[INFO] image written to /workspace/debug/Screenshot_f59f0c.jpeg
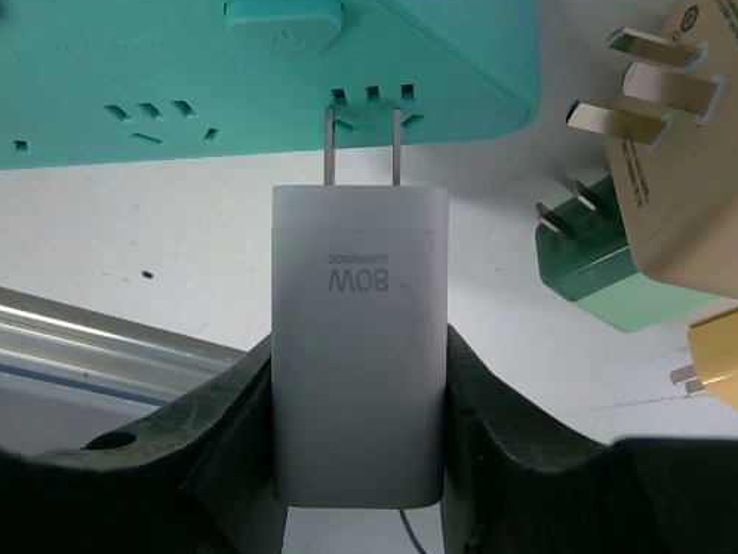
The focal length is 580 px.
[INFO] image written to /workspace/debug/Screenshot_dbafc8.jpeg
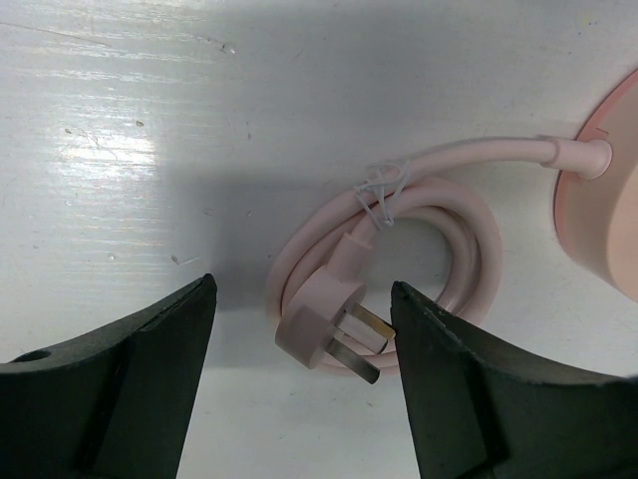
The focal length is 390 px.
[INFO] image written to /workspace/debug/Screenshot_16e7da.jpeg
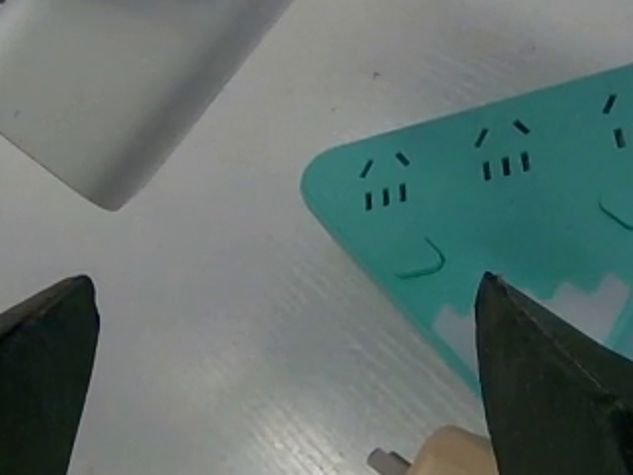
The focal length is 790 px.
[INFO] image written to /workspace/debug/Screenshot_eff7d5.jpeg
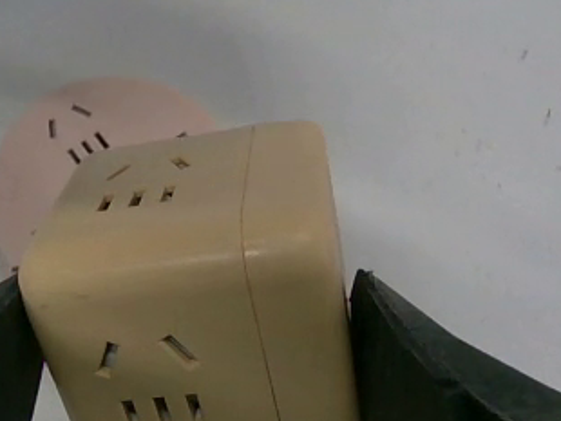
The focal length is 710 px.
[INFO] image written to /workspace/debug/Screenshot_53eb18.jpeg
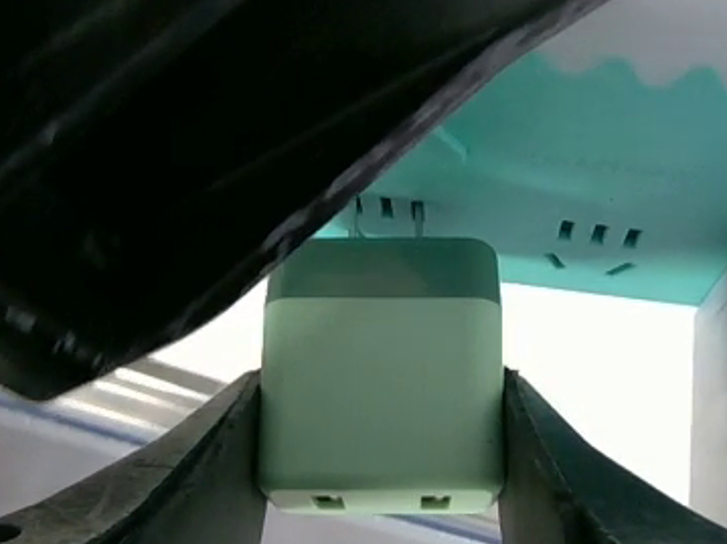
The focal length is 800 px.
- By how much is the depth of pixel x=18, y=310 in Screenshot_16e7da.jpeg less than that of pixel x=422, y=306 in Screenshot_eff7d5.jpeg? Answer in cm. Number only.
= 21.5
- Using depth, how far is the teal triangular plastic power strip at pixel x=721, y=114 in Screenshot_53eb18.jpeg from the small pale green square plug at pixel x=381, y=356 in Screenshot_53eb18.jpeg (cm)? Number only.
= 6.9
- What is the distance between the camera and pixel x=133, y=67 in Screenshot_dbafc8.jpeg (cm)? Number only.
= 11.5
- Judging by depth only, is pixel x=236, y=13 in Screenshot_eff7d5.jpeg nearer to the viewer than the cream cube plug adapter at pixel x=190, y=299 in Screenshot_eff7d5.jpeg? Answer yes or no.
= No.
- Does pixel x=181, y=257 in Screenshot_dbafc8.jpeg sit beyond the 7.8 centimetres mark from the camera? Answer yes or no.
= Yes.
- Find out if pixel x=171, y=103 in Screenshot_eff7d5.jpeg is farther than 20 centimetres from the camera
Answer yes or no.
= Yes.
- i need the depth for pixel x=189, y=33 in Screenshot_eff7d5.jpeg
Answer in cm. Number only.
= 33.2
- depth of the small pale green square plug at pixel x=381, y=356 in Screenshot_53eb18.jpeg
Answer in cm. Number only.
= 13.3
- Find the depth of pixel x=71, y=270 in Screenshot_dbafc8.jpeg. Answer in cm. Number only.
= 14.4
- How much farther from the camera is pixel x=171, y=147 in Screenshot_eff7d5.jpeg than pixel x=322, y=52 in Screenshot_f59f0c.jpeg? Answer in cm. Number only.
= 6.9
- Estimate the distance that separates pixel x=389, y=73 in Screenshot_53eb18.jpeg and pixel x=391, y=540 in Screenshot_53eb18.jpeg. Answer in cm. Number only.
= 38.0
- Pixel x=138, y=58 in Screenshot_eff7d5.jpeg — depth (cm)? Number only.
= 31.9
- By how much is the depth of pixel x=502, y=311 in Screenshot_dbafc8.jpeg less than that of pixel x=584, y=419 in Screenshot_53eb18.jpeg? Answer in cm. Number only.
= 10.0
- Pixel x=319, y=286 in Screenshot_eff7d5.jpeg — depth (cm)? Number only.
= 12.2
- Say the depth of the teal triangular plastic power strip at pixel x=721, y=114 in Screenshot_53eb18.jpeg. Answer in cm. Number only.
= 12.7
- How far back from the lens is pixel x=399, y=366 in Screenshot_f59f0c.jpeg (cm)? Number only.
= 10.0
